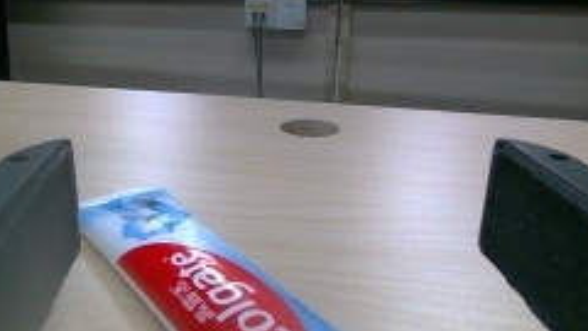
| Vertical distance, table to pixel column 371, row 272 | 0.0 centimetres |
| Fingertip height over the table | 9.1 centimetres |
